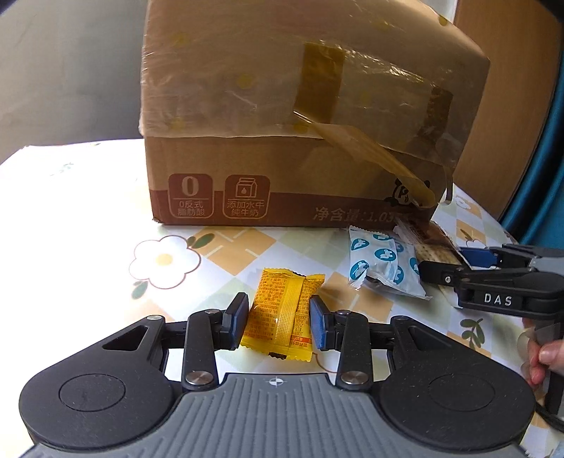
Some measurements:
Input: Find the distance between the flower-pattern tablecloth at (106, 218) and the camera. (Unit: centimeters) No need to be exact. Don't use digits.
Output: twenty-one centimetres
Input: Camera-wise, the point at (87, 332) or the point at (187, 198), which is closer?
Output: the point at (87, 332)
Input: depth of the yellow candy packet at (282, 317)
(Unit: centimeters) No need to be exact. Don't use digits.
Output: fifteen centimetres
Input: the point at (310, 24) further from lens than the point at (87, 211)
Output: no
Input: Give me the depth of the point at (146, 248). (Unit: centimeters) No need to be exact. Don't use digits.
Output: nineteen centimetres
